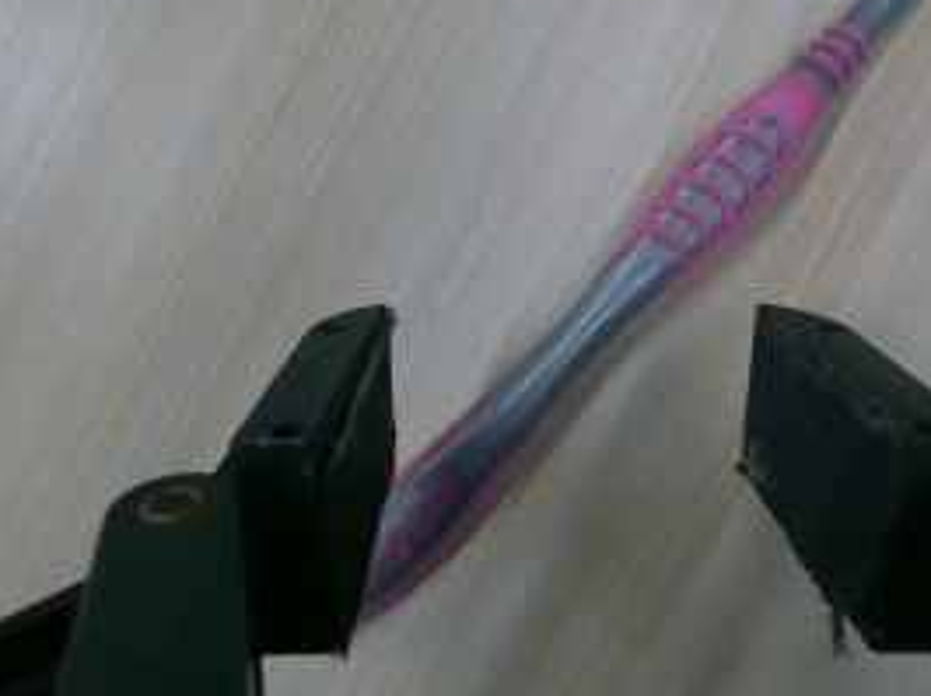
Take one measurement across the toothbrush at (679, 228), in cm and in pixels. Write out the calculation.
Actual size ≈ 1.2 cm
Opposite edges: (651, 204), (706, 253)
Size in pixels = sqrt((706 - 651)^2 + (253 - 204)^2) = 74 px
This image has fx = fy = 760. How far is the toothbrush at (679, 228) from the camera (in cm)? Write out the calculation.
Depth = focal length * actual size / size in pixels = 760 * 1.2 / 74 = 12.3 cm
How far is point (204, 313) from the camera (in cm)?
14.4
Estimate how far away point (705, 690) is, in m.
0.12
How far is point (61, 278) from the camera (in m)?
0.15
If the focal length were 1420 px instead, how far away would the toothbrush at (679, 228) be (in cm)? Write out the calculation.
Depth = focal length * actual size / size in pixels = 1420 * 1.2 / 74 = 23.0 cm
